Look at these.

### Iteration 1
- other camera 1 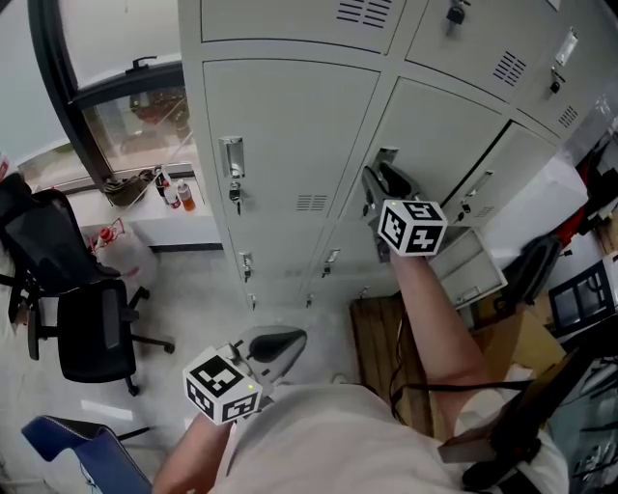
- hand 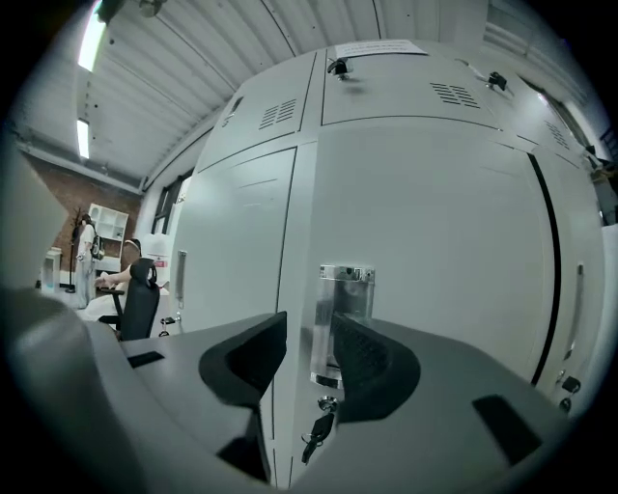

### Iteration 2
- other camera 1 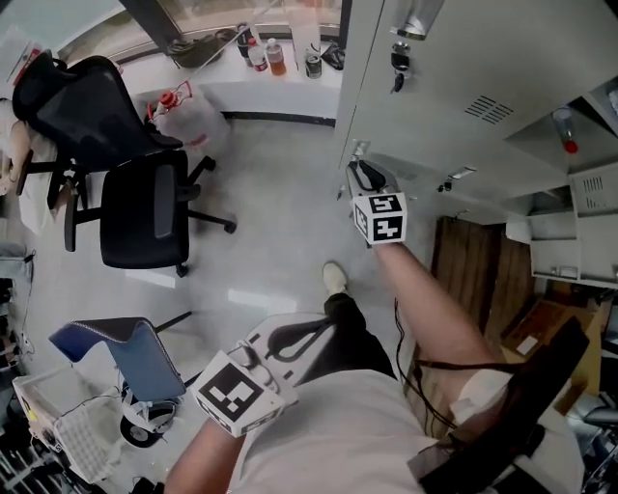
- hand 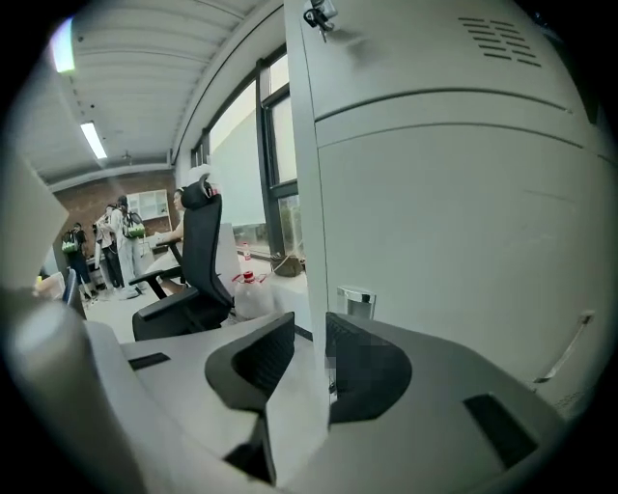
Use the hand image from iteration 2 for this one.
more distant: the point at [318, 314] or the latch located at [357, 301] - the point at [318, 314]
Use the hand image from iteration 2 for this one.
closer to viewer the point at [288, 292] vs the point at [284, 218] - the point at [288, 292]
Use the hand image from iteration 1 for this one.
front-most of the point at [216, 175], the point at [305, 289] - the point at [305, 289]
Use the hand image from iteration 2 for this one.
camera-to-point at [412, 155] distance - 8.5 centimeters
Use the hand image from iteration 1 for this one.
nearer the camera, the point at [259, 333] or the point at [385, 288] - the point at [259, 333]
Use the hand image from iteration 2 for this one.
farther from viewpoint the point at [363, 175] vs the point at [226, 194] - the point at [226, 194]
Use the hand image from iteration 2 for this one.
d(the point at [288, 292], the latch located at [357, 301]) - 84.0 centimeters
